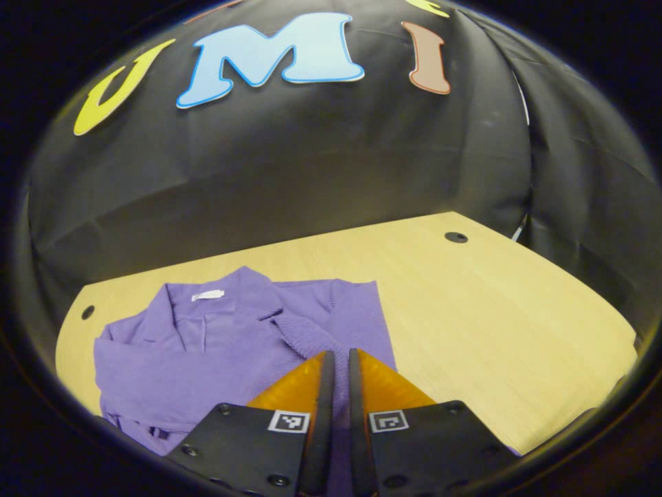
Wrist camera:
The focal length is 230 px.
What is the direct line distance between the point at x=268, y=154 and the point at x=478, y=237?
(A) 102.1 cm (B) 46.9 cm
(B) 46.9 cm
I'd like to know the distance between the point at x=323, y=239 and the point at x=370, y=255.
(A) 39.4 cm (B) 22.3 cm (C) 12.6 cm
(C) 12.6 cm
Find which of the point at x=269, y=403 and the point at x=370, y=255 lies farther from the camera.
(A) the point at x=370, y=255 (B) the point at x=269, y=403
(A) the point at x=370, y=255
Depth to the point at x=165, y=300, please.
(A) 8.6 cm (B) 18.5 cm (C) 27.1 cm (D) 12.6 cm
(C) 27.1 cm
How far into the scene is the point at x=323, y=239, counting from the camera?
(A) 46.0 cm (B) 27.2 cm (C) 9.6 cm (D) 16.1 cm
(A) 46.0 cm
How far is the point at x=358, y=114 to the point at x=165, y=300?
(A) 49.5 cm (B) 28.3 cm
(A) 49.5 cm
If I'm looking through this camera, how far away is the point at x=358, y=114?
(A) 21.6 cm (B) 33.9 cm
(B) 33.9 cm
